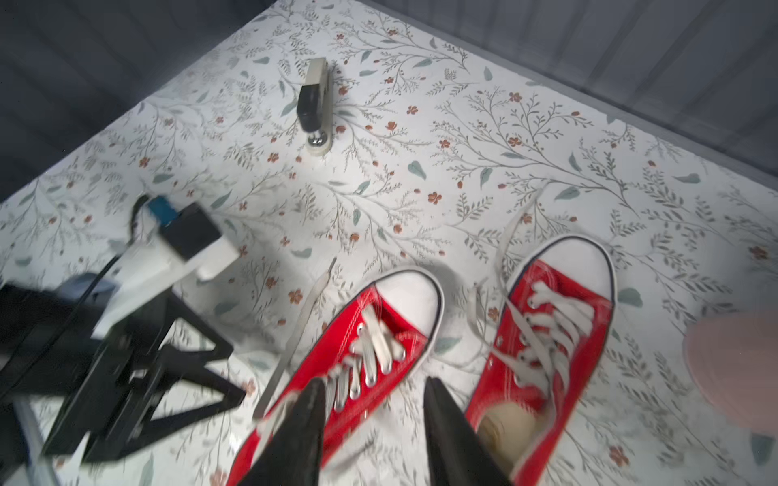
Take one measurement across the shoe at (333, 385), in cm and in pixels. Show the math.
Actual size: about 7.3 cm
Edge pixels: (305, 358), (367, 417)
Apparent size = sqrt((367 - 305)^2 + (417 - 358)^2) = 86 px
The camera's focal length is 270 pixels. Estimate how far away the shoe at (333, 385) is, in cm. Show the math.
Depth = focal length * actual size / apparent size = 270 * 7.3 / 86 = 22.9 cm
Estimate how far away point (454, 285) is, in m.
0.300
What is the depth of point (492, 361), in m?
0.227
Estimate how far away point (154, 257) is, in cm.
17.8
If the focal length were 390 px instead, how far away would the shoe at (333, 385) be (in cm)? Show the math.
Depth = focal length * actual size / apparent size = 390 * 7.3 / 86 = 33.1 cm
